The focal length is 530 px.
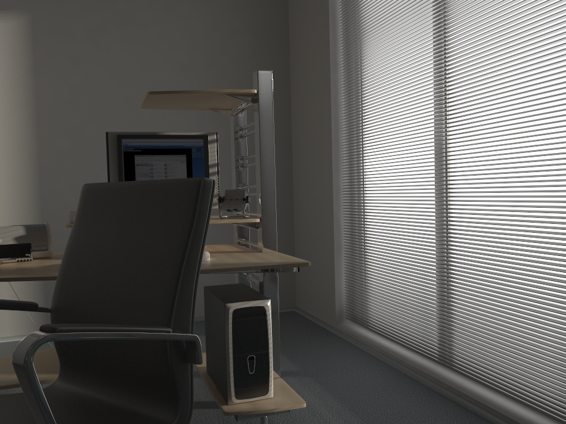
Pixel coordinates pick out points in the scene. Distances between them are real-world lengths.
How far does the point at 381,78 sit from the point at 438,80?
63 cm

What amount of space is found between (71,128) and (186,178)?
2.97 meters

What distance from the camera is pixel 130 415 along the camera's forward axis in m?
1.23

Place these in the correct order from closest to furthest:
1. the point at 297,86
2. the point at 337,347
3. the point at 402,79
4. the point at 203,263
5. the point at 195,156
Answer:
the point at 203,263 → the point at 195,156 → the point at 402,79 → the point at 337,347 → the point at 297,86

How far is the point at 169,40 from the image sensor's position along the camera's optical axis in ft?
13.5

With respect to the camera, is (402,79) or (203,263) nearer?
(203,263)

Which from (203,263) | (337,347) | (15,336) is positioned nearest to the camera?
(203,263)

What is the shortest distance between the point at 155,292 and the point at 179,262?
0.30 ft

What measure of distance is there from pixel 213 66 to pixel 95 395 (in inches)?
130

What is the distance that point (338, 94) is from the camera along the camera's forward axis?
371 cm

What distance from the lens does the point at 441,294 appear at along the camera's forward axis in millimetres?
2677

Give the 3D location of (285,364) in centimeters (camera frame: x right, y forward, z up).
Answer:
(1, 308, -89)

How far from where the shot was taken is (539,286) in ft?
6.81

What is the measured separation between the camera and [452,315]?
2632 millimetres

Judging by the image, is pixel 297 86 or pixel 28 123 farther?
pixel 297 86

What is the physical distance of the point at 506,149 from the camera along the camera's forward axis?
2.21 metres

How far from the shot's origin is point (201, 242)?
124cm

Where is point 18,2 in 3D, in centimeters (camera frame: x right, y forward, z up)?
(-186, 376, 147)

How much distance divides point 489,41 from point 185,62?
8.21 feet

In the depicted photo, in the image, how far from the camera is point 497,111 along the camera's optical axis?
2.43 m

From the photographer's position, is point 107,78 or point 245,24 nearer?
point 107,78

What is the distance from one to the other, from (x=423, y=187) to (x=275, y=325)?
3.93ft

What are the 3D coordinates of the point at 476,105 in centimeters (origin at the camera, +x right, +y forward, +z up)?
(89, 242, 49)
